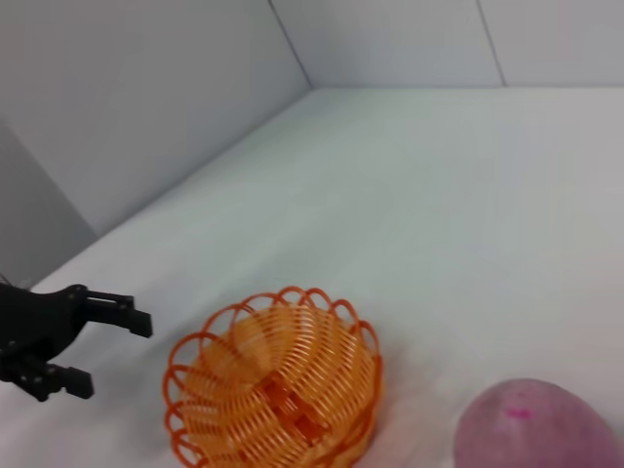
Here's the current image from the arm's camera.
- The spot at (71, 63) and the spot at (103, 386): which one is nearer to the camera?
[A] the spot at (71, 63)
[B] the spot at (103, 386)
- B
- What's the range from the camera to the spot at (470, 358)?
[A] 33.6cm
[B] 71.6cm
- A
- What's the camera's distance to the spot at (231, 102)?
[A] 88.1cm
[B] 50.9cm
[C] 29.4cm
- A
